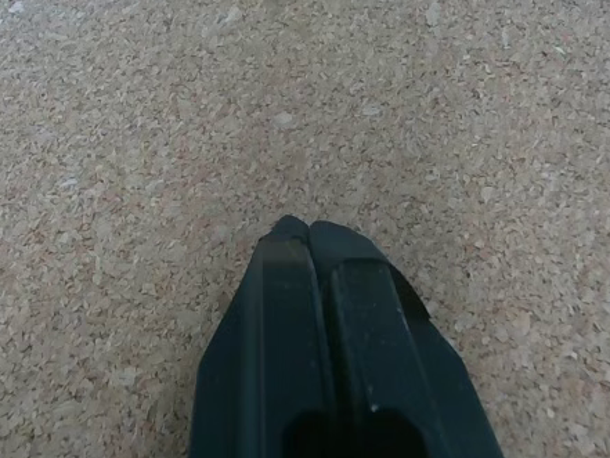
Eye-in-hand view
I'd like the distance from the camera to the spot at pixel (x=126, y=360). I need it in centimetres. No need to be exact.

10 centimetres.

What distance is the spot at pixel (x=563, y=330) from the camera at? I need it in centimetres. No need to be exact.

10 centimetres.

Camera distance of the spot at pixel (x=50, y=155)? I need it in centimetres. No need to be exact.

12 centimetres.

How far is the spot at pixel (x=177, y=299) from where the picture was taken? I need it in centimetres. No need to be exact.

10 centimetres.

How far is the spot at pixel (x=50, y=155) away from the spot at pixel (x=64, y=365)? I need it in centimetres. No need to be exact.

5 centimetres.

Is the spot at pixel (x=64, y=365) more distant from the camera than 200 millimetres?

No.

